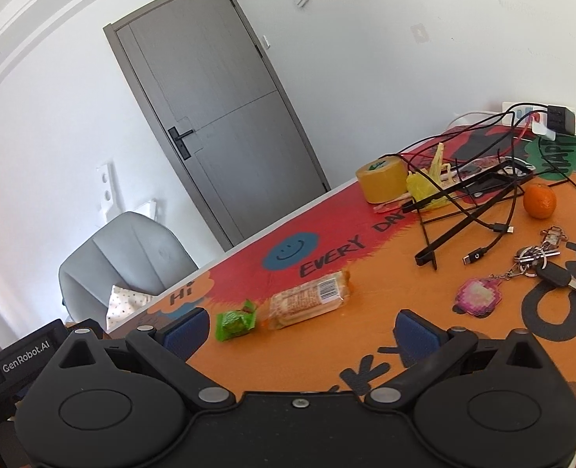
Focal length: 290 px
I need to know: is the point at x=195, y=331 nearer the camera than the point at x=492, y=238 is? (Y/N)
Y.
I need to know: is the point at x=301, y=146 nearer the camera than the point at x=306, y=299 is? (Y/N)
N.
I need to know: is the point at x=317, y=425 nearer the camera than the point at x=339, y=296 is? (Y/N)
Y.
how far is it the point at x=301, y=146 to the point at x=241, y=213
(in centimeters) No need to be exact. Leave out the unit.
59
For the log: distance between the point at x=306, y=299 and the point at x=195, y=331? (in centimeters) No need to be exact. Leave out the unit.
18
